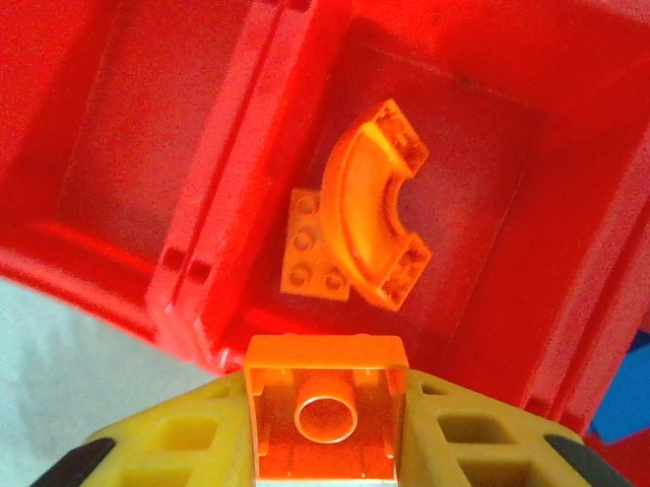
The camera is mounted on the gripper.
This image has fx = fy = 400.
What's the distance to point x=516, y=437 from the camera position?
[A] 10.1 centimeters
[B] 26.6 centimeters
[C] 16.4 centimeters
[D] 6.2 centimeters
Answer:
[D]
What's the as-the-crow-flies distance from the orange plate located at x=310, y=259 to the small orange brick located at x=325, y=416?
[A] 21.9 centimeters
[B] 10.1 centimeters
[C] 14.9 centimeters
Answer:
[B]
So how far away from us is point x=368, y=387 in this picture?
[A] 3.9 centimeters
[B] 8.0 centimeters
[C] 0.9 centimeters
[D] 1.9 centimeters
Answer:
[B]
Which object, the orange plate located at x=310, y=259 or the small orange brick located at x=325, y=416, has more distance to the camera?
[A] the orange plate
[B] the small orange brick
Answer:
[A]
